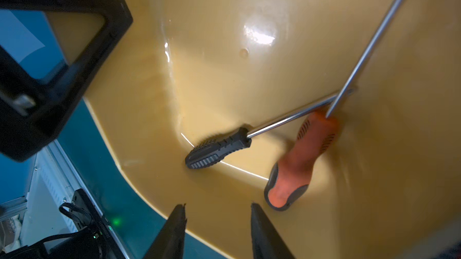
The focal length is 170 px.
To open up space between the gripper and the orange handle @ [301, 160], which way should the gripper move sideways? left
If the orange handle @ [301, 160] stays put, which way does the black handle @ [218, 147] go to reach it, right or left? right
